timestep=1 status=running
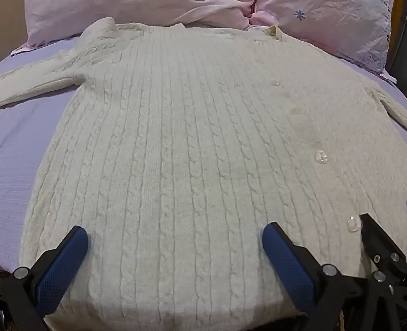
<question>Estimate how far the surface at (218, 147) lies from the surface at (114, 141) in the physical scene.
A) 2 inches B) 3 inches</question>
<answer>B</answer>
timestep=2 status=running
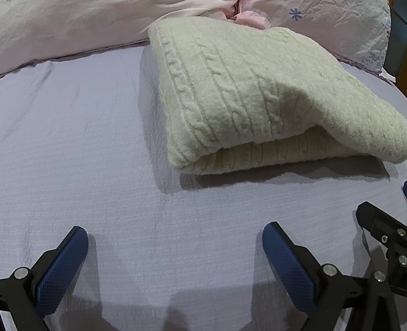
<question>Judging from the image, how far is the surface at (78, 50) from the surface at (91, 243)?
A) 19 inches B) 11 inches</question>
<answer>B</answer>
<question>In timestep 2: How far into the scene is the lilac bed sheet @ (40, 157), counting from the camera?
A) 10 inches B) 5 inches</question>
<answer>B</answer>
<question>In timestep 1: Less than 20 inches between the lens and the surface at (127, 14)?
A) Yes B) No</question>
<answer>A</answer>
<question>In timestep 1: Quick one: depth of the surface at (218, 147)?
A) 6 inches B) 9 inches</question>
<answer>A</answer>
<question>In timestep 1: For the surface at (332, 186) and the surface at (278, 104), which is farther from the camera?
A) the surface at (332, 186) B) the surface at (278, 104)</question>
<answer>B</answer>
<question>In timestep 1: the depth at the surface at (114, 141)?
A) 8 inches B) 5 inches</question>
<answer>B</answer>
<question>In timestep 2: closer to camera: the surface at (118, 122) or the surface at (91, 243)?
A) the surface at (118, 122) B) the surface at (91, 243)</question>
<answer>B</answer>
